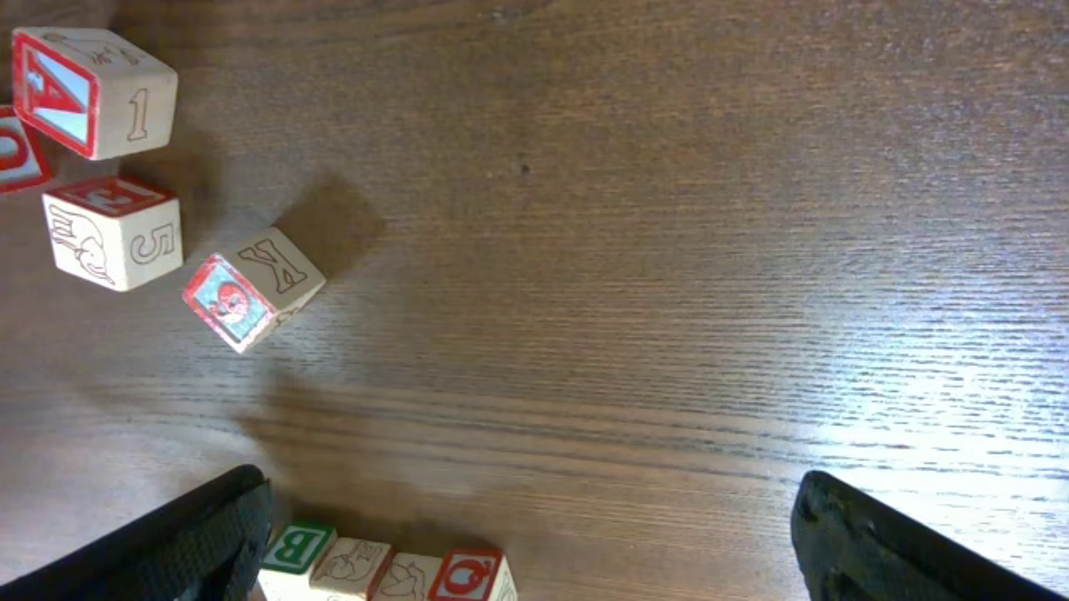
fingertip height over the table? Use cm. 10.3
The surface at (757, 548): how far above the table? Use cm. 0.0
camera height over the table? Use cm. 17.1
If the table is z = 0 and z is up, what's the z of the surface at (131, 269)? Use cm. 2.7
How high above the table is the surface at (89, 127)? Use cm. 3.1
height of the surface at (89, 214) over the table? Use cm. 3.0
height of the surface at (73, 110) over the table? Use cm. 3.1
